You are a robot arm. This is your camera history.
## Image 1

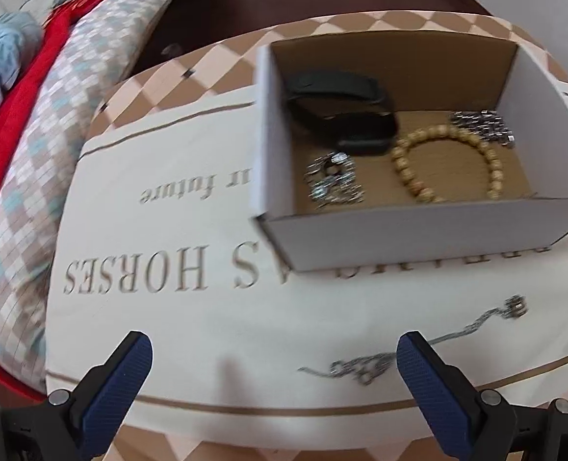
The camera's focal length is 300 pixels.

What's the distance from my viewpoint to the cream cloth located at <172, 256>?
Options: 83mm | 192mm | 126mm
192mm
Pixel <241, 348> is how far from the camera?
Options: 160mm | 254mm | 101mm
160mm
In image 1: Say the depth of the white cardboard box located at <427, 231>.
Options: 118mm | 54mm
118mm
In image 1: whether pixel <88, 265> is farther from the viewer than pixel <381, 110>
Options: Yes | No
Yes
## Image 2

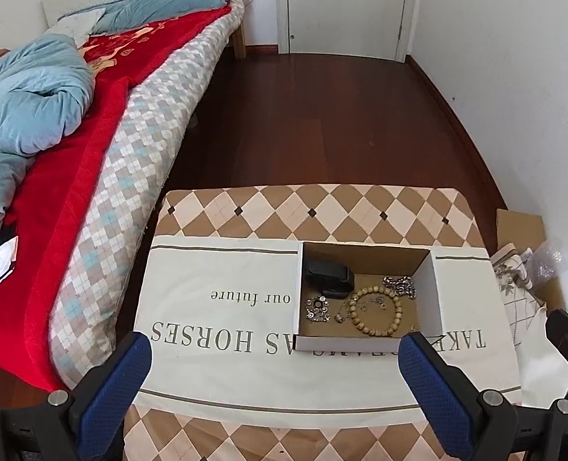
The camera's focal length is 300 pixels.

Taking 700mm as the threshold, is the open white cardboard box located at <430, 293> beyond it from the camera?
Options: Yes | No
No
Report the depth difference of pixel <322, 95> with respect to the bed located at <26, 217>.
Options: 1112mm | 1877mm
1112mm
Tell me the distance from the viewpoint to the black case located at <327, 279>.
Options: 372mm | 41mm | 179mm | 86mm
372mm
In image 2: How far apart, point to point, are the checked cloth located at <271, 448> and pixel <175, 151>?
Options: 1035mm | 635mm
635mm
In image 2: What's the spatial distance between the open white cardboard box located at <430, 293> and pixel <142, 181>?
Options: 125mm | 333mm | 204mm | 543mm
543mm
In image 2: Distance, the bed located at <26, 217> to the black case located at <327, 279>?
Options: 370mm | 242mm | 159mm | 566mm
566mm
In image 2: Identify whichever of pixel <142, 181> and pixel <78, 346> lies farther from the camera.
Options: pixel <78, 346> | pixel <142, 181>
pixel <142, 181>
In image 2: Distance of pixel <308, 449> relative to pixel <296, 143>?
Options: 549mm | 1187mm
1187mm
